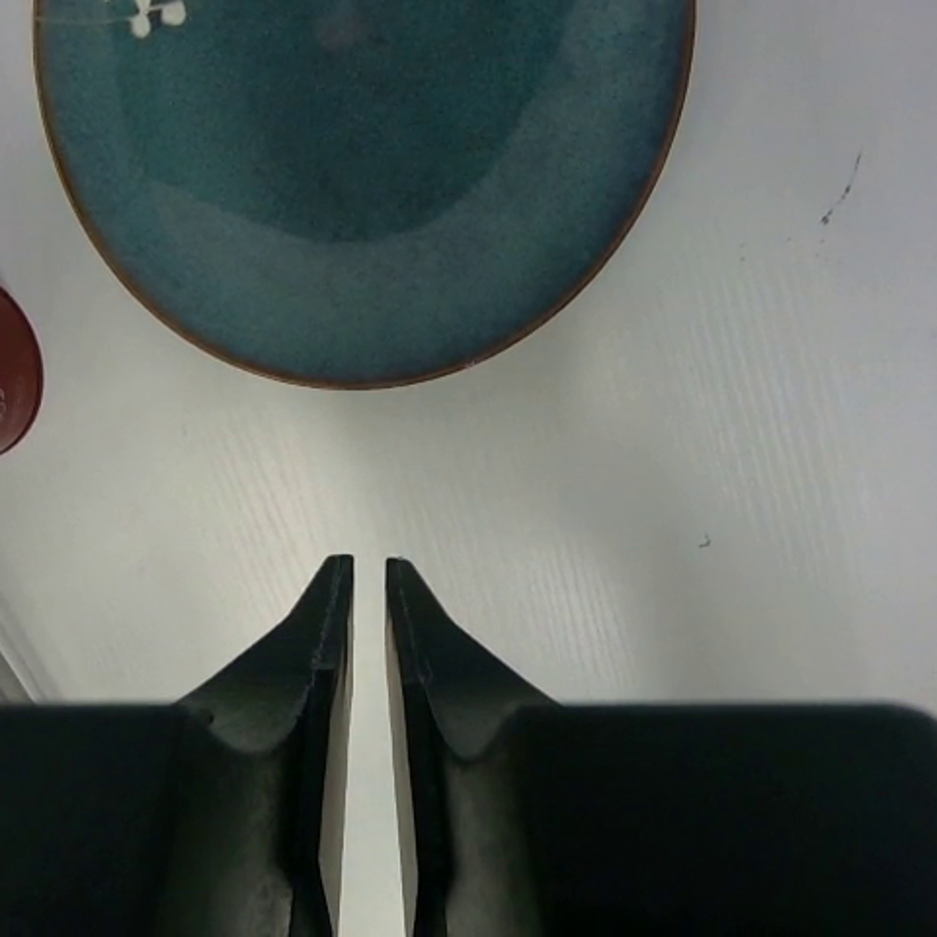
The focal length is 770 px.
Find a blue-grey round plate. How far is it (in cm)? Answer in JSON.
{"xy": [354, 194], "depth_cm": 27.3}
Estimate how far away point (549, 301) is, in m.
0.253
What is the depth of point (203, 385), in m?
0.310
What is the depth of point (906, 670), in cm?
29.2
